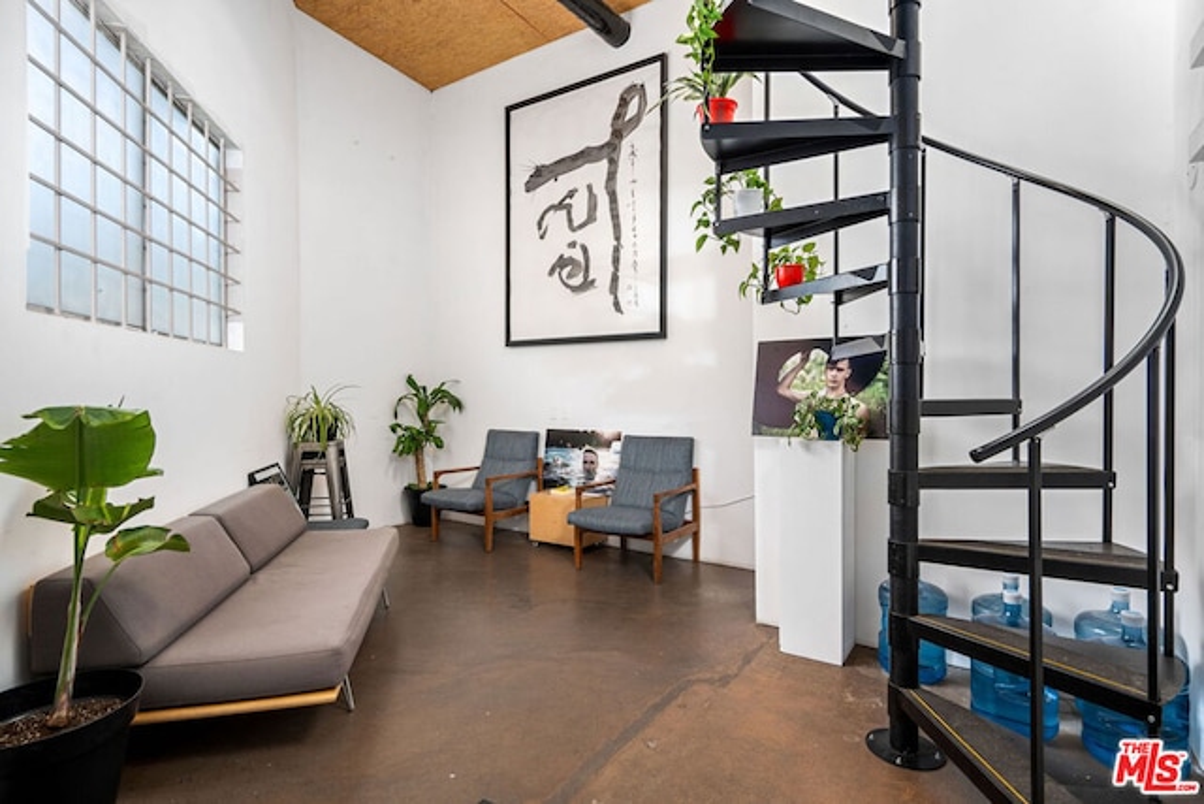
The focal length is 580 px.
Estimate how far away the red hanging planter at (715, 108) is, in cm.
252.1
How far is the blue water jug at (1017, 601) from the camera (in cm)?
249.4
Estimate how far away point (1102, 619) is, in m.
2.307
